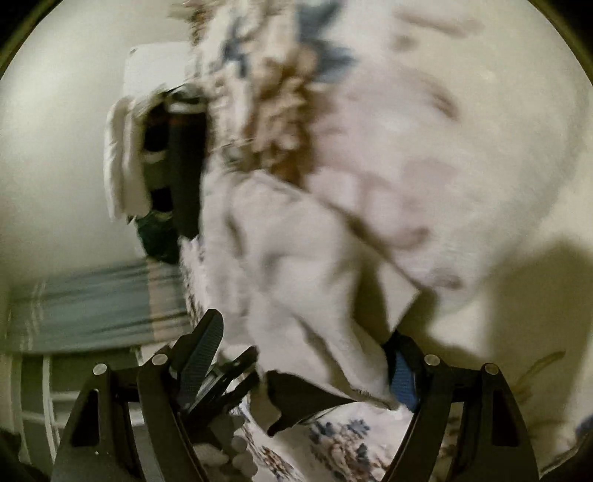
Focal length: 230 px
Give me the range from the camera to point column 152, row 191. About 41.3 centimetres.
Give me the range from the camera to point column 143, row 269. About 176.2 centimetres.
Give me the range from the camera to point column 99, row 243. About 142.7 centimetres.
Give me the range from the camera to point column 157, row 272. About 178.7 centimetres.
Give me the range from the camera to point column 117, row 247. About 155.3 centimetres.
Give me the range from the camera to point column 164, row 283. About 172.9 centimetres.
